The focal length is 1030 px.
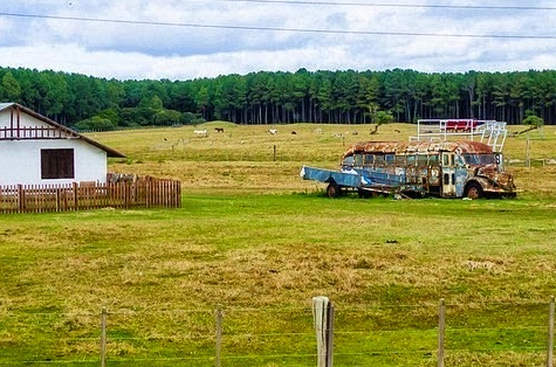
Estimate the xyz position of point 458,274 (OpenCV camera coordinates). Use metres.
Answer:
(4.29, 2.16, 24.48)

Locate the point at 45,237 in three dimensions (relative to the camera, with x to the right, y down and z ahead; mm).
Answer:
(-7195, 1679, 31816)

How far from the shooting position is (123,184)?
1744 inches

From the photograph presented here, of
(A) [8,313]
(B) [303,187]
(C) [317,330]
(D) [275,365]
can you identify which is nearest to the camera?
(C) [317,330]

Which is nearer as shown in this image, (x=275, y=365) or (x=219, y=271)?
(x=275, y=365)

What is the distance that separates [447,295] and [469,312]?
1508 millimetres

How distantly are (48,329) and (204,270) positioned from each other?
6126mm

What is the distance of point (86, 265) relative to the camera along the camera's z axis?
2617 cm

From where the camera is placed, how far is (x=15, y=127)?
159ft

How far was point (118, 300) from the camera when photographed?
72.4ft

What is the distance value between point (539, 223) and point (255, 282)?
15.4 meters

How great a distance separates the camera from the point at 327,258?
26.4m

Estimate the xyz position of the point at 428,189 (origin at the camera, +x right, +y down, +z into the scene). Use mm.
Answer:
(7283, 310, 49455)

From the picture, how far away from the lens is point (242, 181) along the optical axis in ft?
211

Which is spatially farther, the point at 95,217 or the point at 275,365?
the point at 95,217

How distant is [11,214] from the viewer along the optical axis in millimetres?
41239

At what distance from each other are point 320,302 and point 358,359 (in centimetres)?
447

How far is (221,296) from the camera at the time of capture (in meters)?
22.4

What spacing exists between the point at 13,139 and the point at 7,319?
28.9 metres

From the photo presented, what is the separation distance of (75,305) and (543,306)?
9814 mm

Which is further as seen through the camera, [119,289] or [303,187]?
[303,187]

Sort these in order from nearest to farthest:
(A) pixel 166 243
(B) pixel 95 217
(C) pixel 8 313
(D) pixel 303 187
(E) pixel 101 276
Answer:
(C) pixel 8 313 → (E) pixel 101 276 → (A) pixel 166 243 → (B) pixel 95 217 → (D) pixel 303 187

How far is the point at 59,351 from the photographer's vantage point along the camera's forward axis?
1806 centimetres
